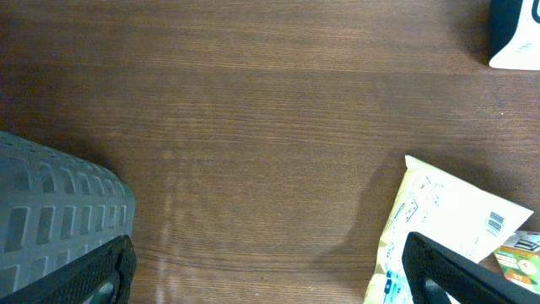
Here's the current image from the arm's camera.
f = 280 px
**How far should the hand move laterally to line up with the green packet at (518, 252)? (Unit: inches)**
From here, 10.7 inches right.

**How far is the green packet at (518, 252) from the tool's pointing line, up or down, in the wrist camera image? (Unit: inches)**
Around 6.2 inches down, I think.

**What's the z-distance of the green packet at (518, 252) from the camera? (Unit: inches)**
Somewhere near 11.7 inches.

